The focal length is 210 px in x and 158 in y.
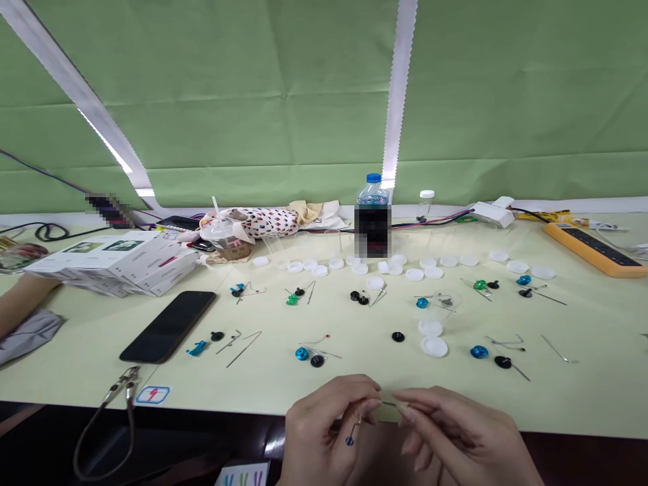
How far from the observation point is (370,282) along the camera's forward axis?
44.0cm

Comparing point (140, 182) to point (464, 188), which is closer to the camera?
point (464, 188)

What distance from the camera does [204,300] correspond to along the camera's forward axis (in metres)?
0.443

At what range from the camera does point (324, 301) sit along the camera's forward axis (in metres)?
0.415

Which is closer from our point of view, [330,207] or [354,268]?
[354,268]

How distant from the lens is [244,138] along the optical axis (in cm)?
56.7

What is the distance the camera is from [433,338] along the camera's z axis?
1.053 ft

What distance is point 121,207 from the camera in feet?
2.647

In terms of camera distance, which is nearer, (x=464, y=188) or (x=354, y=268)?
(x=354, y=268)

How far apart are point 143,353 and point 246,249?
30.7 centimetres

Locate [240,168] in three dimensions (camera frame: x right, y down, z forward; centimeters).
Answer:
(-23.6, -28.1, 63.6)

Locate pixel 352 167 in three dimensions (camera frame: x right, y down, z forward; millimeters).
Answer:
(81, -275, 592)

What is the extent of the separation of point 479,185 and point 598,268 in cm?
34.6

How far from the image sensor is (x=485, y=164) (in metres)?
0.511

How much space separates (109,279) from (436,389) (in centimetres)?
61.4

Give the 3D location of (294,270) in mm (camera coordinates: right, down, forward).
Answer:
(-65, 85, 501)

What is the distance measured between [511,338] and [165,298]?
0.640 m

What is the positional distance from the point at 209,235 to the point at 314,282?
27.4 centimetres

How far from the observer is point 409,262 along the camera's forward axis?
0.475 metres

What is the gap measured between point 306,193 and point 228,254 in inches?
12.25

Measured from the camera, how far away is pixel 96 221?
2.250 feet
